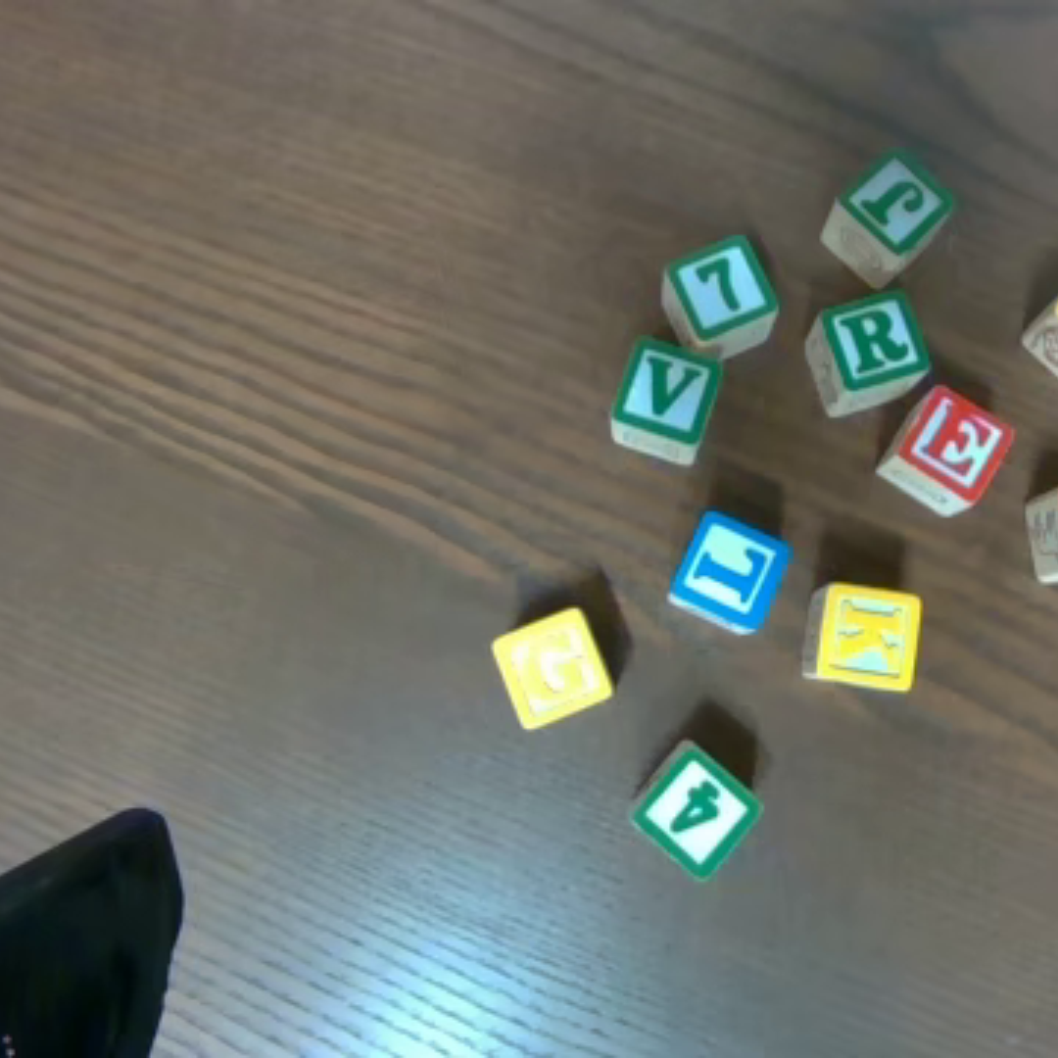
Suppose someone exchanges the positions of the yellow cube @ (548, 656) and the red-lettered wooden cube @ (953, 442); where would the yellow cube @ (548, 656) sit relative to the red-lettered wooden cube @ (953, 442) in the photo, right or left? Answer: Right
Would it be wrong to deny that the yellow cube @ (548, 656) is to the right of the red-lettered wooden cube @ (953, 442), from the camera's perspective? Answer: No
